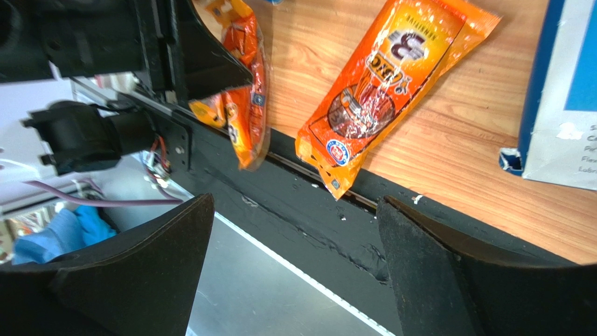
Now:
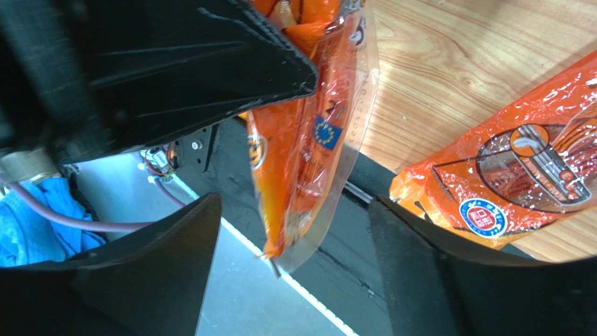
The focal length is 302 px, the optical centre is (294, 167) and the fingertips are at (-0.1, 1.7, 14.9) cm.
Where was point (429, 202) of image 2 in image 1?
[317, 153]
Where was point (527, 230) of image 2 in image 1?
[358, 154]
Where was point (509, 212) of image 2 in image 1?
[346, 144]
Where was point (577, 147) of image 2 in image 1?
[363, 95]
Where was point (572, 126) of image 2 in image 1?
[360, 84]
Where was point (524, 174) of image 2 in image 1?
[347, 118]
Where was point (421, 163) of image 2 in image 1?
[304, 126]
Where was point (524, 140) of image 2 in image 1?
[346, 97]
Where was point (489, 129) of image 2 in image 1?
[331, 95]
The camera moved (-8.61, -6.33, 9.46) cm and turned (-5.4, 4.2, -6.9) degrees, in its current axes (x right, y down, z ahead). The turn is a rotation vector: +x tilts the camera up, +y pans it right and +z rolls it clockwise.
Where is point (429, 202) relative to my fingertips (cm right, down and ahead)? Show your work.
Match in image 1: (317, 153)
Lens distortion: small
Without the rotation = (317, 153) rotated by (5.4, -4.2, 6.9) degrees = (298, 126)
Parallax in x = 298 - 429 = -131 px
Pixels from centre = 298 - 294 = 4 px
Depth = (focal length × move right - pixels from centre × move ahead) / parallax = (302 × (-8.61) - 4 × 9.46) / (-131) = (-2600.22 - 37.84) / (-131) = -2638.06 / (-131) = 20.1 cm
Right of the camera = (x - centre x) × depth / focal length = (429 - 294) × 20.1 / 302 = 9.0 cm
Down from the camera = (y - centre y) × depth / focal length = (202 - 167) × 20.1 / 302 = 2.3 cm
From the fingertips = (right, down, depth) - fingertips = (9.0, 2.3, 20.1) - (-0.1, 1.7, 14.9) = (9.1, 0.6, 5.2) cm
Between the fingers? no
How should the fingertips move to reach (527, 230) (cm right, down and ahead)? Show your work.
Match in image 1: (358, 154)
Lens distortion: small
Without the rotation = (358, 154) rotated by (5.4, -4.2, 6.9) degrees = (338, 132)
Parallax in x = 338 - 527 = -189 px
Pixels from centre = 338 - 294 = 44 px
Depth = (focal length × move right - pixels from centre × move ahead) / parallax = (302 × (-8.61) - 44 × 9.46) / (-189) = (-2600.22 - 416.24) / (-189) = -3016.46 / (-189) = 16.0 cm
Right of the camera ≈ 12.5 cm
Down from the camera ≈ 3.4 cm
From the fingertips = (right, down, depth) - fingertips = (12.5, 3.4, 16.0) - (-0.1, 1.7, 14.9) = (12.6, 1.7, 1.1) cm
Between the fingers? no
